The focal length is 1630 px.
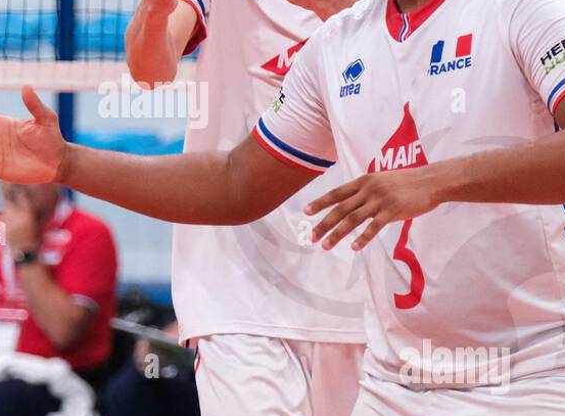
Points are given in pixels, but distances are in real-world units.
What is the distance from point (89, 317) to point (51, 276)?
257 millimetres

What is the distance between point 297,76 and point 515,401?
3.20 feet

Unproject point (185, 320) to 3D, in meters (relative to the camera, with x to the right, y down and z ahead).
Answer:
(-0.27, 0.31, 4.53)

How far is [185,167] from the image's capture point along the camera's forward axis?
394 centimetres

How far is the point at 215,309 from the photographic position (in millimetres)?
4465

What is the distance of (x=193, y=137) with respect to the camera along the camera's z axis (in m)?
4.62

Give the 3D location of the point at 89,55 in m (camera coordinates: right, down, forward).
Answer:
(-1.23, -0.97, 10.31)

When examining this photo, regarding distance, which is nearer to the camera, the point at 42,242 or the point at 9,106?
the point at 42,242

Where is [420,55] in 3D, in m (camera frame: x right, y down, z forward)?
(0.31, -0.34, 3.67)

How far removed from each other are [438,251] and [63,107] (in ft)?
15.9

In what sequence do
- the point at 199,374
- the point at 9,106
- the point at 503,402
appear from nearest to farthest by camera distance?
the point at 503,402 < the point at 199,374 < the point at 9,106

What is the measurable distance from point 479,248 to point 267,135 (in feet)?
2.16

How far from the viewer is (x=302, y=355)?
14.7 ft

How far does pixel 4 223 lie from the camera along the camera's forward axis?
7213 mm

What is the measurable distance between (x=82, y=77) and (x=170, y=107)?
33.2 inches

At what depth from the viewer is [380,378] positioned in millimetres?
3739

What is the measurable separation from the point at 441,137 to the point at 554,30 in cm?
33

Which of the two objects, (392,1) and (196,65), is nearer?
(392,1)

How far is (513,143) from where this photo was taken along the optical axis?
11.5 ft

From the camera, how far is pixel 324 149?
3987mm

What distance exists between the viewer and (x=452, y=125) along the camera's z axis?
356 centimetres

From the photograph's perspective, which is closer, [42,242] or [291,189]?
[291,189]

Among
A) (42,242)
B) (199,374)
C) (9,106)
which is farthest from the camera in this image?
(9,106)
